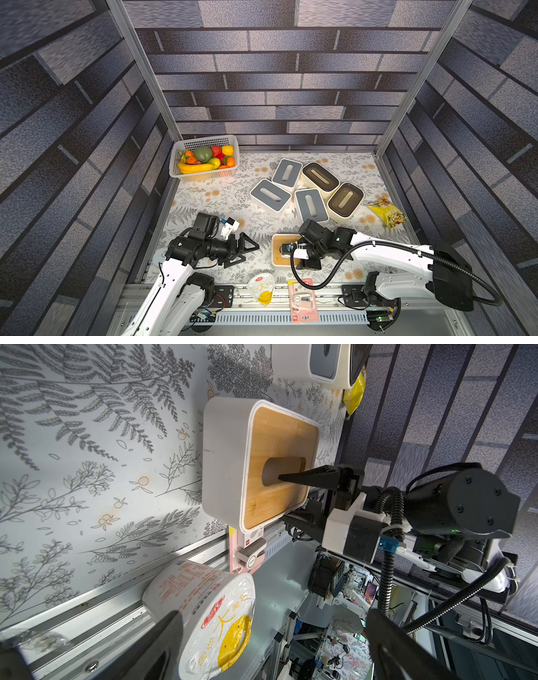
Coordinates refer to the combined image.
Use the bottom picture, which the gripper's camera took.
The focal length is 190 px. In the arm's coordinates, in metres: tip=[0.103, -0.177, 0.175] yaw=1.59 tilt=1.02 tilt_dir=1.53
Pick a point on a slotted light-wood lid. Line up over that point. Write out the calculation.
Slotted light-wood lid: pixel (279, 431)
Going straight down, the gripper lands at: (118, 522)
Gap right in the picture ≈ 0.136 m
Gap up in the picture ≈ 0.060 m
Picture right, in the arm's axes = (cos(yaw), sin(yaw)) = (cos(1.59), sin(1.59)) = (-0.019, 1.000)
Picture up, in the arm's axes = (-sin(yaw), cos(yaw)) = (-1.000, -0.019)
Move = gap right * picture right + gap up * picture up = 0.136 * (-0.019, 1.000) + 0.060 * (-1.000, -0.019) = (-0.063, 0.135) m
Goal = tip + move = (0.103, -0.177) + (-0.063, 0.135) = (0.040, -0.042) m
Distance to move = sqrt((-0.063)^2 + 0.135^2) = 0.149 m
Lined up already (within 0.02 m)? 0.149 >= 0.02, so no
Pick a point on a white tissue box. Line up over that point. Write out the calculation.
White tissue box: pixel (223, 460)
Going straight down, the gripper lands at: (118, 522)
Gap right in the picture ≈ 0.079 m
Gap up in the picture ≈ 0.041 m
Picture right, in the arm's axes = (cos(yaw), sin(yaw)) = (cos(1.59), sin(1.59)) = (-0.019, 1.000)
Picture up, in the arm's axes = (-sin(yaw), cos(yaw)) = (-1.000, -0.019)
Move = gap right * picture right + gap up * picture up = 0.079 * (-0.019, 1.000) + 0.041 * (-1.000, -0.019) = (-0.043, 0.078) m
Goal = tip + move = (0.103, -0.177) + (-0.043, 0.078) = (0.060, -0.099) m
Distance to move = sqrt((-0.043)^2 + 0.078^2) = 0.089 m
Lined up already (within 0.02 m)? 0.089 >= 0.02, so no
